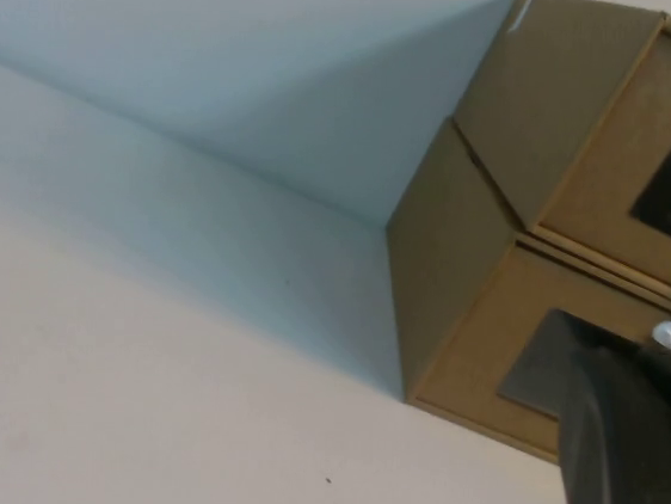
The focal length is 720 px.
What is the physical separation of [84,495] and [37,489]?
19 millimetres

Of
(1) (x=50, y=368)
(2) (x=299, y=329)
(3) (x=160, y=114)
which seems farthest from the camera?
(3) (x=160, y=114)

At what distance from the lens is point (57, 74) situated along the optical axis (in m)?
0.699

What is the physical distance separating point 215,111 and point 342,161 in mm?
134

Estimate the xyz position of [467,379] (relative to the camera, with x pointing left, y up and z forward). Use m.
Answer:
(-0.086, -0.083, 0.472)

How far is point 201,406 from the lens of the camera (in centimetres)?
39.3

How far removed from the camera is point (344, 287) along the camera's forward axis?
0.601 m

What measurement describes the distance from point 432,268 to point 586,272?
0.461 feet

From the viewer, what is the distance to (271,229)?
643 millimetres

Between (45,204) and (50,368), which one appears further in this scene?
(45,204)

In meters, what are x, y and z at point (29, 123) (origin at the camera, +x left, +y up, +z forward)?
(0.259, 0.109, 0.627)

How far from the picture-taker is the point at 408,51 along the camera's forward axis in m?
0.685

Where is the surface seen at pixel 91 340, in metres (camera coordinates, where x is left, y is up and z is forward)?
(0.133, -0.049, 0.403)

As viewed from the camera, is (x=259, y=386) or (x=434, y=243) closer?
(x=259, y=386)

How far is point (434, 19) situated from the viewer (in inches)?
26.40

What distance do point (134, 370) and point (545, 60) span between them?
1.153 feet

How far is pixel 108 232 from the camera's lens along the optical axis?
20.38 inches

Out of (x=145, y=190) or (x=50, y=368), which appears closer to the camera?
(x=50, y=368)

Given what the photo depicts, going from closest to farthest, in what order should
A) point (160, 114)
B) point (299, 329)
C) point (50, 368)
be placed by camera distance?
1. point (50, 368)
2. point (299, 329)
3. point (160, 114)

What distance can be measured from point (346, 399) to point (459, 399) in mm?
78

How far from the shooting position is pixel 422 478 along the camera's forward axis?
41.7cm

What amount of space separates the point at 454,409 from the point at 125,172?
33.7 centimetres

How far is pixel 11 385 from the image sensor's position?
1.152ft
